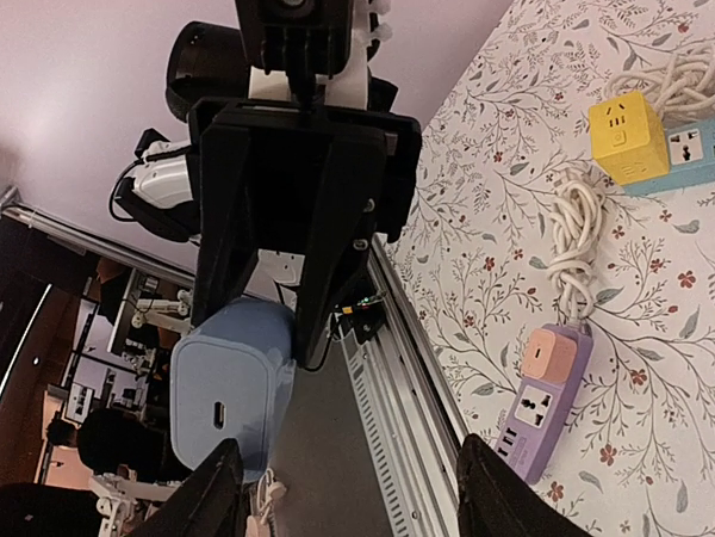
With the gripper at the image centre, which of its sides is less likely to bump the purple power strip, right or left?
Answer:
left
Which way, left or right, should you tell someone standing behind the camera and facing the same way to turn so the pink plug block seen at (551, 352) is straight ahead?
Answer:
right
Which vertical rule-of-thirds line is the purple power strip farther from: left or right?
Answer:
left
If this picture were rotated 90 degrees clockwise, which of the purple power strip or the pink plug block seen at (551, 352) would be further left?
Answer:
the purple power strip
